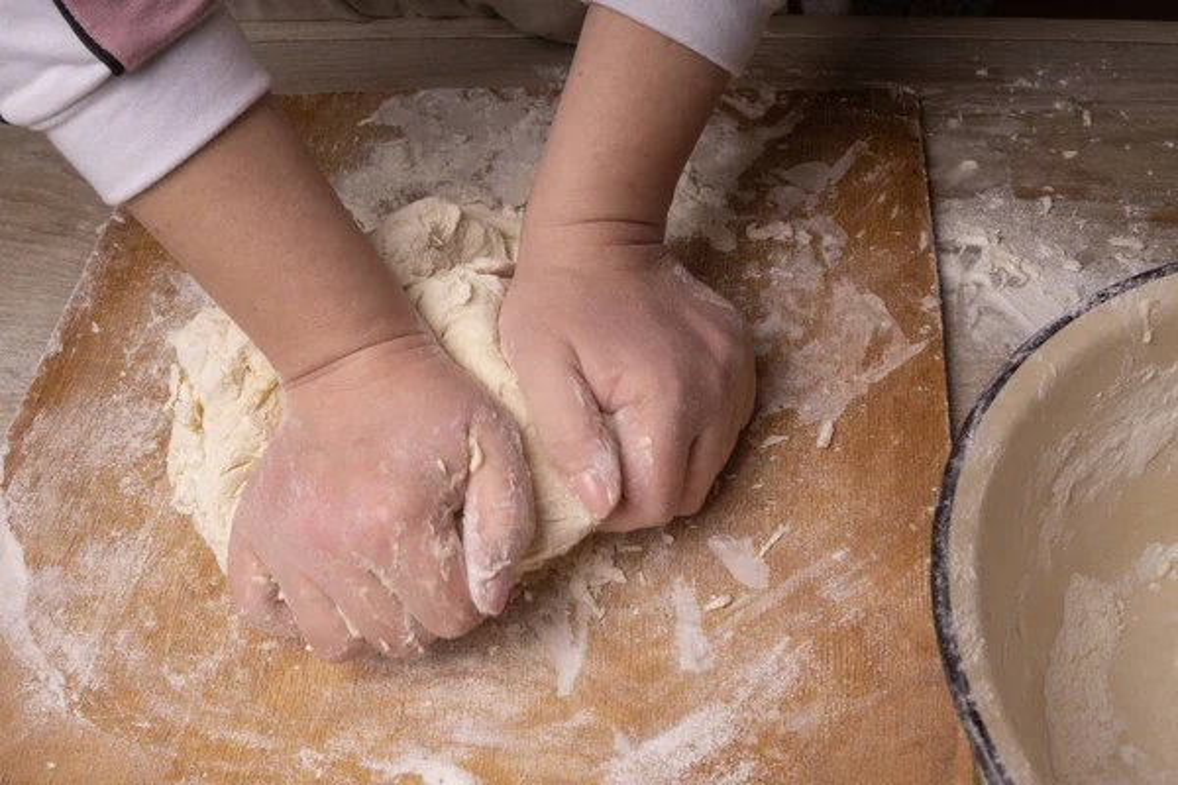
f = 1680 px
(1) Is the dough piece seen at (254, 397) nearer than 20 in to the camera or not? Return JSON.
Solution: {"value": false}
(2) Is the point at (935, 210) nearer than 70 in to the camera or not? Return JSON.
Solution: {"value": true}
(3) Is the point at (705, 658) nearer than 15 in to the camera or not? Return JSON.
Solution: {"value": false}
